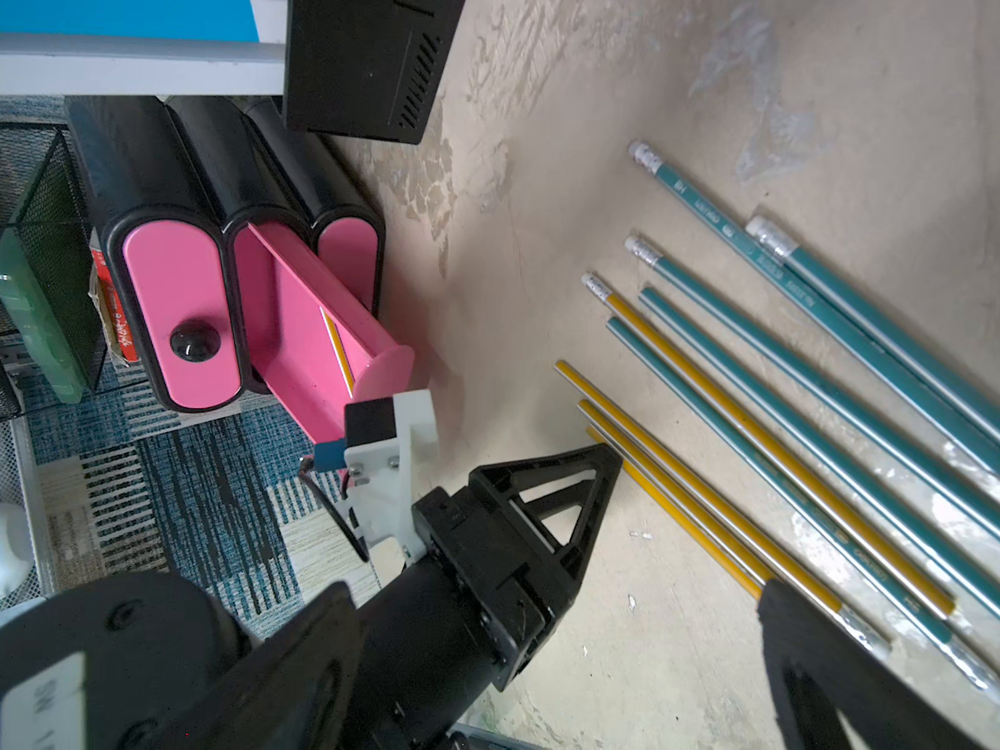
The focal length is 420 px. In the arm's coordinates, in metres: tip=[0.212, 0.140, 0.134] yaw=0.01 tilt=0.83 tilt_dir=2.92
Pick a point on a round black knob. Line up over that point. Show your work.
Round black knob: at (192, 339)
Where the gripper would land: (771, 445)
Offset right in the picture ≈ -0.372 m
Offset up in the picture ≈ 0.002 m
Picture right, in the arm's axes = (cos(yaw), sin(yaw)) = (cos(0.01), sin(0.01)) = (1.000, 0.010)
Picture up, in the arm's axes = (-sin(yaw), cos(yaw)) = (-0.010, 1.000)
Move = offset right × picture right + offset up × picture up = -0.372 × (1.000, 0.010) + 0.002 × (-0.010, 1.000) = (-0.372, -0.002) m
Goal = tip + move = (0.212, 0.140) + (-0.372, -0.002) = (-0.160, 0.138) m
Distance to move = √((-0.372)² + (-0.002)²) = 0.372 m
Lined up before the move (within 0.02 m)? 0.372 ≥ 0.02, so no
